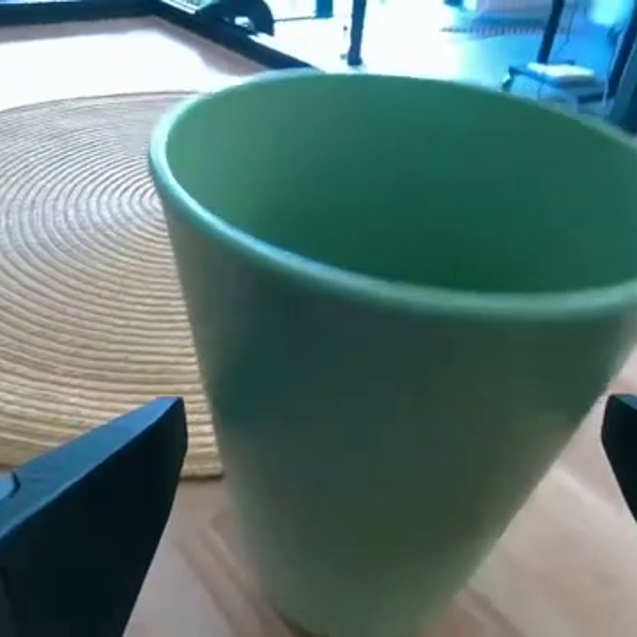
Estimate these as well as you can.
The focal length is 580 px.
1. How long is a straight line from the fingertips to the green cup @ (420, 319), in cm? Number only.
5.0
